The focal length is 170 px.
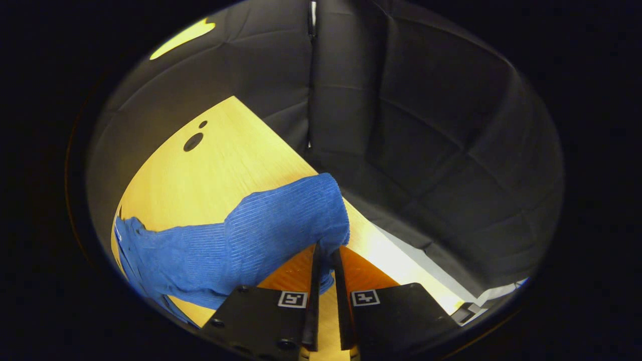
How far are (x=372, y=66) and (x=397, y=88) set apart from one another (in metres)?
0.108

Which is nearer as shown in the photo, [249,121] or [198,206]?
[198,206]

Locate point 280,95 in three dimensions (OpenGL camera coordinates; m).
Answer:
(-0.152, 0.360, -0.482)

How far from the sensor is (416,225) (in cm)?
70.8

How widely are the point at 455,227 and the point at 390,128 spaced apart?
56.9 centimetres

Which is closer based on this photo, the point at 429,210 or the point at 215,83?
the point at 215,83

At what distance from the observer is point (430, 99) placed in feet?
0.922

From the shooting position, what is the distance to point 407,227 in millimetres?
750

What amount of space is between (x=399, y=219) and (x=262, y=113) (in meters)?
0.843

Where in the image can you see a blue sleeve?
[261, 230]

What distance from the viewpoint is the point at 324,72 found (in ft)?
1.359

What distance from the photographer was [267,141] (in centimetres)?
24.2

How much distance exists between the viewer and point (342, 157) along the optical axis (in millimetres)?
794

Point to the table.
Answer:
(210, 165)

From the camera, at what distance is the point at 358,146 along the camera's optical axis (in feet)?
2.198

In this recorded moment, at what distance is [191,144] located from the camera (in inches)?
10.39

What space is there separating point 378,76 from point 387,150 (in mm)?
294

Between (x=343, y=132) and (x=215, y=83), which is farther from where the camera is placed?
(x=343, y=132)

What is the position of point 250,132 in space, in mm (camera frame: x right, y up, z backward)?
(-132, 107, -259)
